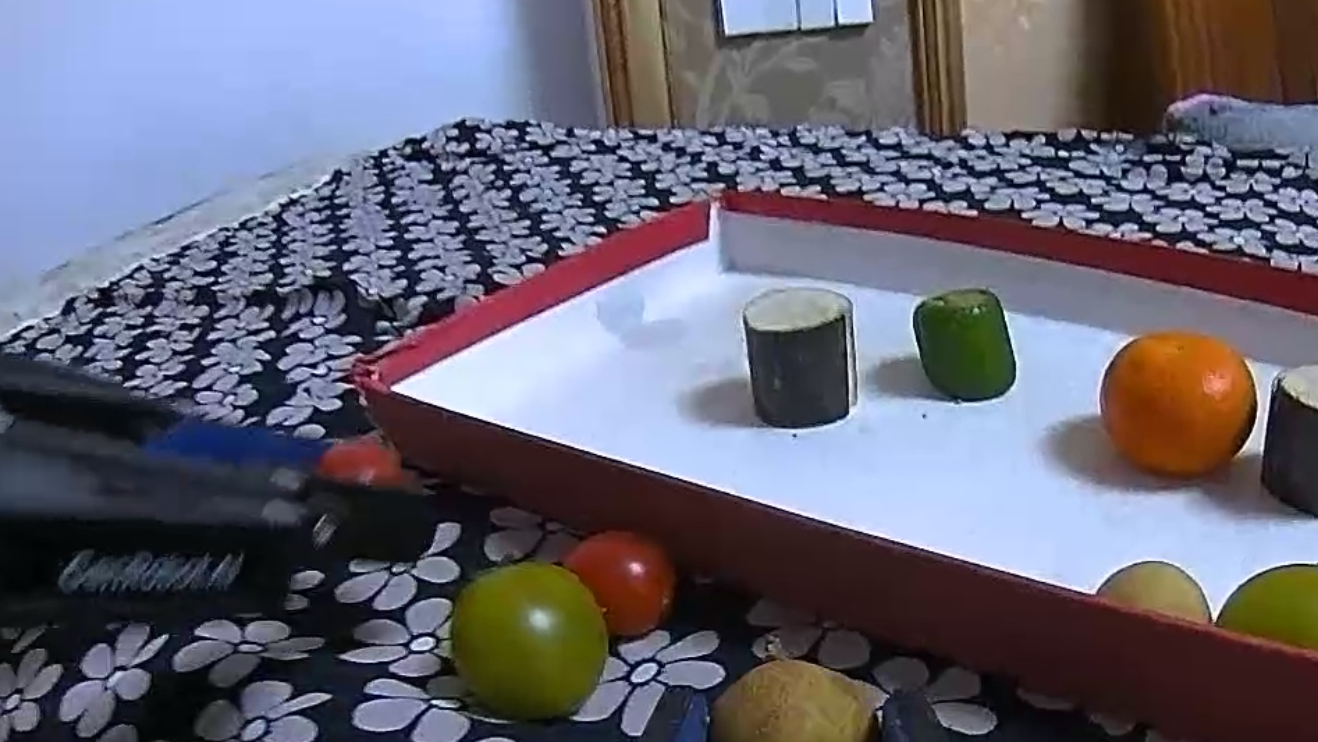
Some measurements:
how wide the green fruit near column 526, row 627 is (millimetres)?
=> Probably around 34 millimetres.
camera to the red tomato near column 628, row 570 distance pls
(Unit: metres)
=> 0.236 metres.
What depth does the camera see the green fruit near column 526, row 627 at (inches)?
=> Maybe 8.2 inches.
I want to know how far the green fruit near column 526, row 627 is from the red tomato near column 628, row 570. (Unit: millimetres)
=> The distance is about 34 millimetres.
